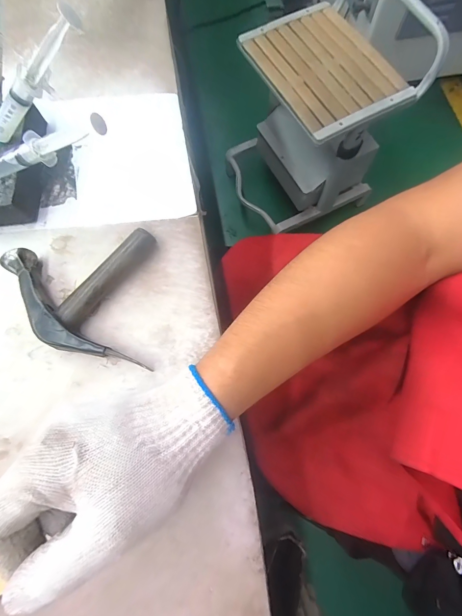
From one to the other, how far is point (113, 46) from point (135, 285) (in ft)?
1.114

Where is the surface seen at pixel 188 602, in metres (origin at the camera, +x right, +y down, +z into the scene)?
(-0.031, 0.217, 0.230)

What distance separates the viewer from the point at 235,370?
0.204 meters

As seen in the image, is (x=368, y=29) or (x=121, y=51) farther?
(x=368, y=29)

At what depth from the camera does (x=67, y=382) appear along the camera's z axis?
0.892 ft

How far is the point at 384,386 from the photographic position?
313mm

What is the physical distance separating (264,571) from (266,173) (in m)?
1.136

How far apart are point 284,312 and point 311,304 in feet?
0.068

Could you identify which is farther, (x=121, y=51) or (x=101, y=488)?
(x=121, y=51)

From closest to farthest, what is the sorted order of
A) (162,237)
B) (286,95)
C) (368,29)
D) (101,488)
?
(101,488) < (162,237) < (286,95) < (368,29)

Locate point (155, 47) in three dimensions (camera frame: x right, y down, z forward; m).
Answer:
(-0.099, -0.345, 0.384)

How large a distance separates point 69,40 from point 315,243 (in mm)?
428

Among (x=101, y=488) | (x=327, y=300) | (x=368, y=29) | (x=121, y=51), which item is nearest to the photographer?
(x=101, y=488)

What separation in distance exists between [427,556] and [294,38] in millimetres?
1044

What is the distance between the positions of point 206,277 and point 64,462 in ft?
0.605

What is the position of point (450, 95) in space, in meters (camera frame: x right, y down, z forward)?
(0.928, -0.900, 1.206)

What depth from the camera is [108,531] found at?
159mm

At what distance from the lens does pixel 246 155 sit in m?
1.094

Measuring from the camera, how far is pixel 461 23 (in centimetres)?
98.8

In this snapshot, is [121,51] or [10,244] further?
[121,51]

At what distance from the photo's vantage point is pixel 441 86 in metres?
1.196

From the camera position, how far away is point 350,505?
0.319 metres

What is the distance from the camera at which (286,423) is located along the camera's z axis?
0.336m
